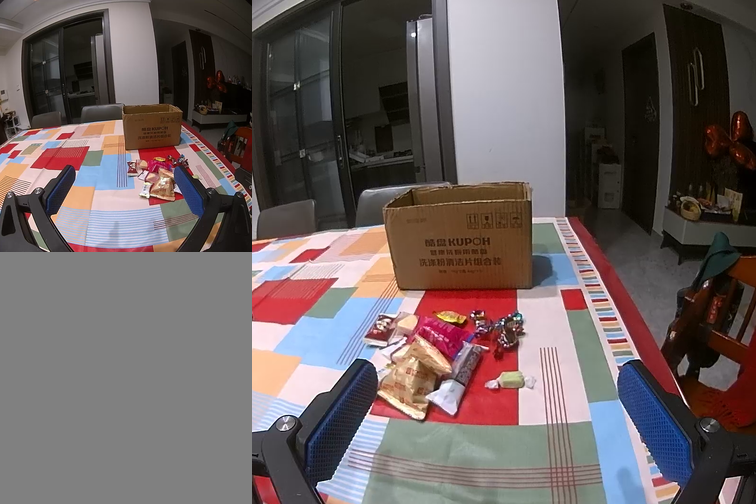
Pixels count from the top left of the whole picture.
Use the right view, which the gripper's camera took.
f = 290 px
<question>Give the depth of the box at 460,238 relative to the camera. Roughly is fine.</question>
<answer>It's 45 cm away.</answer>
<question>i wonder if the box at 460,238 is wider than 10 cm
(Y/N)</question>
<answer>Y</answer>
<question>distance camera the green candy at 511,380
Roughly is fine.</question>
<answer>It's 30 cm away.</answer>
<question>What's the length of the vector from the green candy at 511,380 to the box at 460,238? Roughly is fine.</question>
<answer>I'd say 23 cm.</answer>
